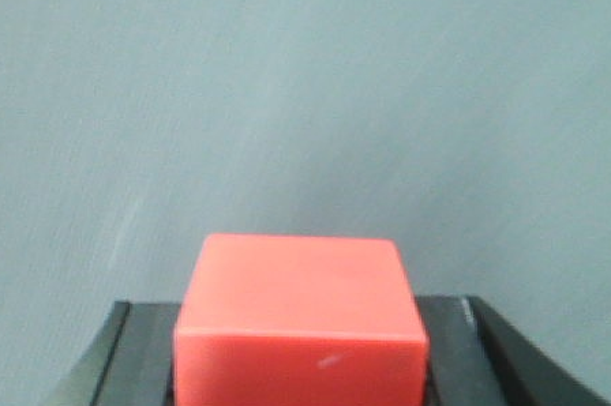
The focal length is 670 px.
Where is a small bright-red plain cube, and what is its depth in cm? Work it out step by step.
Pixel: (303, 341)
Edge pixels: (175, 372), (424, 372)
Apparent size = 424 - 175 = 249 px
True size ≈ 3.3 cm
Distance from the camera = focal length × true size / apparent size = 670 × 3.3 / 249 = 8.9 cm
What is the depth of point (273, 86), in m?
0.272
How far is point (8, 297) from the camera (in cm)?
24.2
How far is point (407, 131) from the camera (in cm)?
26.1
